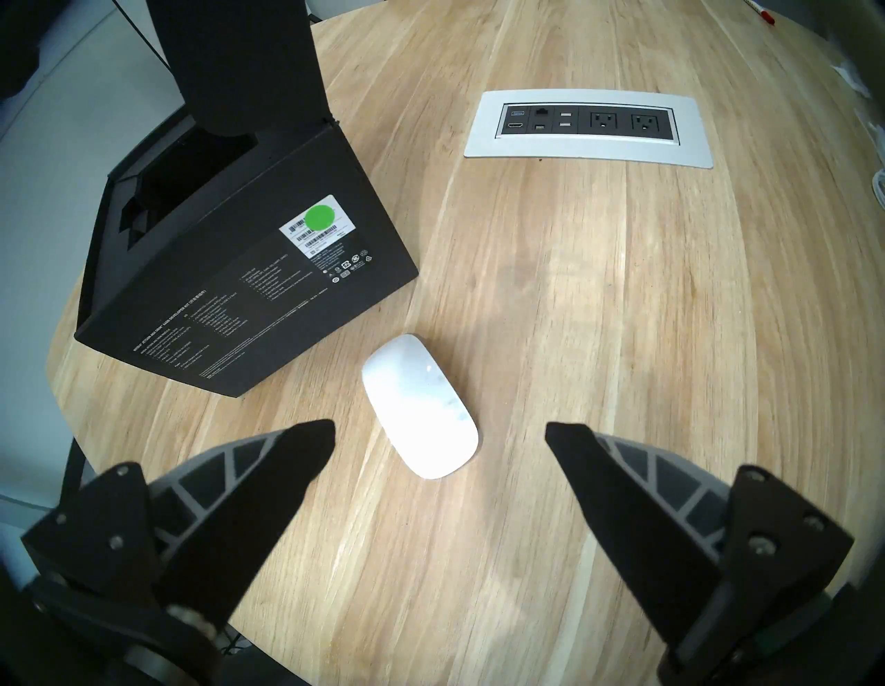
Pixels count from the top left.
Prompt: quick one: does the white mouse seen at (428,425) move right or left to get to the black box seen at (213,279)?
Response: left

Prompt: Is the measured width of the white mouse seen at (428,425) above 10 centimetres? (yes/no)
Response: no

Prompt: The black box seen at (213,279) doesn't move. Which direction in the frame, up or down, does the white mouse seen at (428,425) have to travel to reach it?
Response: up

